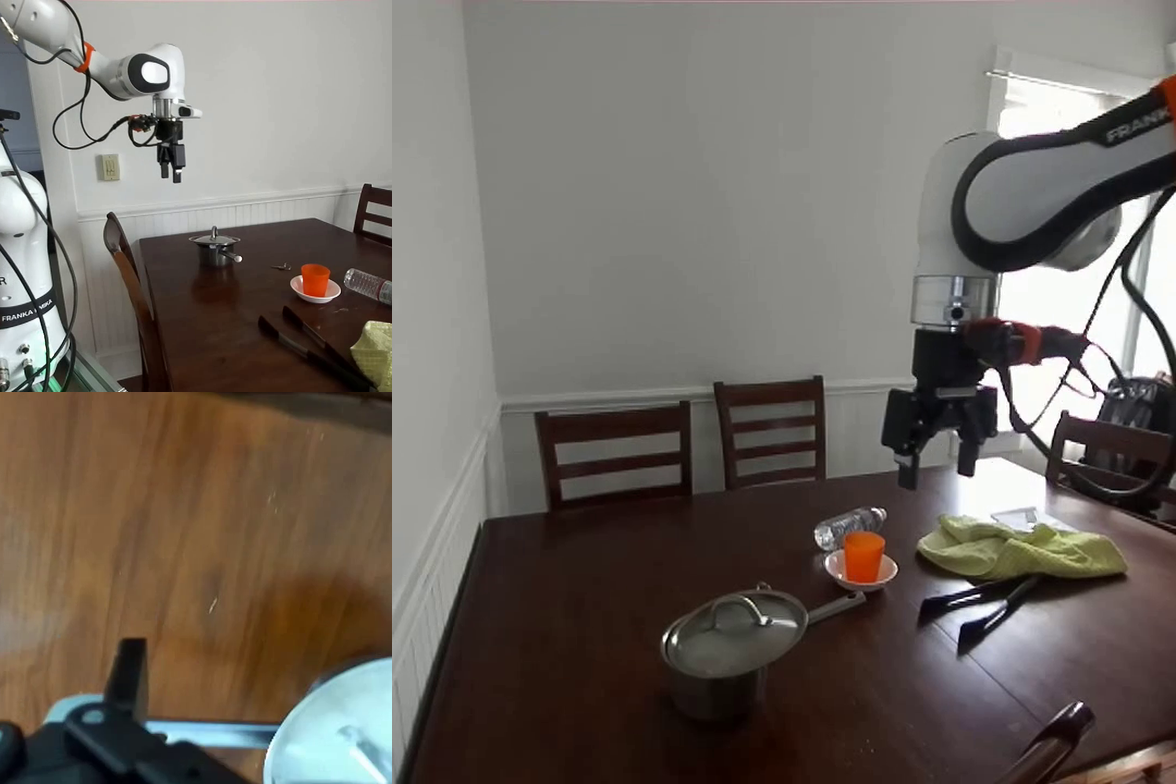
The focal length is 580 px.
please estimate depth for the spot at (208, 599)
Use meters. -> 0.534
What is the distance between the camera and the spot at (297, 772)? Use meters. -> 0.466
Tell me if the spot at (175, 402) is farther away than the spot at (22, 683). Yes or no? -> No.
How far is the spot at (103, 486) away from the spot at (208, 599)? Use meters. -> 0.139
